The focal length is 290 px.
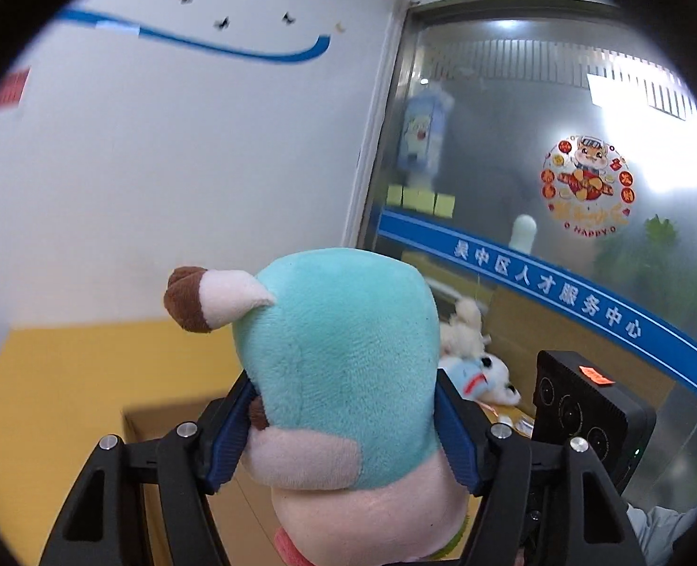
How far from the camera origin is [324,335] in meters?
0.086

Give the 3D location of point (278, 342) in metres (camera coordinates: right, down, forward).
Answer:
(-0.021, 0.018, 0.085)

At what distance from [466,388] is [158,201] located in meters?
0.965

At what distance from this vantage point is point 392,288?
3.86 inches

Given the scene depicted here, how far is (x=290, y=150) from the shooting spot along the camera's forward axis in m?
0.876

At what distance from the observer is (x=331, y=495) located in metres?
0.082

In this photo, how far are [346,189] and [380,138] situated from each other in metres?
0.259

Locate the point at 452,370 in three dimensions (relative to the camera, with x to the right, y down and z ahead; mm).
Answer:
(268, 223, 683)

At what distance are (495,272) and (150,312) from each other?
3.568 feet

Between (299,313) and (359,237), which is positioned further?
(359,237)

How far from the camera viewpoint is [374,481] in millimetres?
81

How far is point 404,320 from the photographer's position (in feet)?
0.311

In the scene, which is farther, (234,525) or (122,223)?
(122,223)

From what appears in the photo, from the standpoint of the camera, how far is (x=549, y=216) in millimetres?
654

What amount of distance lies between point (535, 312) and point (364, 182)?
0.778 metres

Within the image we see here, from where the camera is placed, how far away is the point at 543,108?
59.7cm

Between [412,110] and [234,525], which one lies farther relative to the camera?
[412,110]
